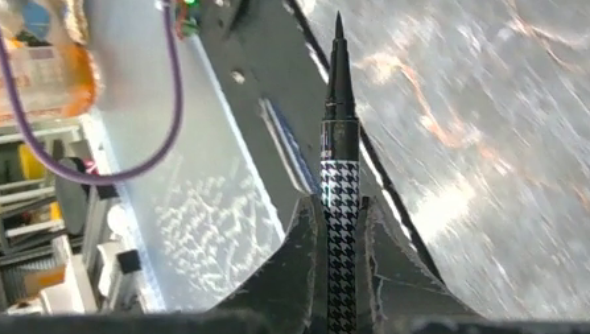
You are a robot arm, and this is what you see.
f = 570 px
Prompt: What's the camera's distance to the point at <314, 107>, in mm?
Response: 337

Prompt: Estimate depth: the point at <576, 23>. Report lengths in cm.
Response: 18.5

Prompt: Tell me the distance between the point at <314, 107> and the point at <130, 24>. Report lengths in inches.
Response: 13.9

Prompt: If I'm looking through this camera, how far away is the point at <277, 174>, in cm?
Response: 38.7

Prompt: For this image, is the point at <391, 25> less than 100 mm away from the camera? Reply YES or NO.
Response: NO

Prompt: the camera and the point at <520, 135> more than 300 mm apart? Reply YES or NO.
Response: NO

